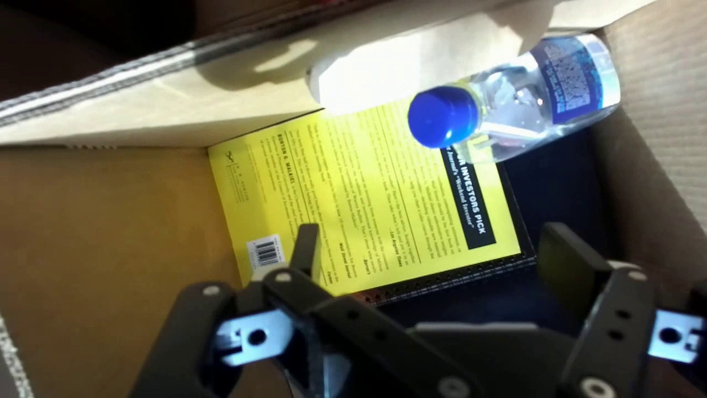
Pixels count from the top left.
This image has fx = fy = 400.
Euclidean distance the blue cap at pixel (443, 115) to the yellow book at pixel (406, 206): 11.9 centimetres
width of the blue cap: 3.3 centimetres
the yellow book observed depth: 29.7 centimetres
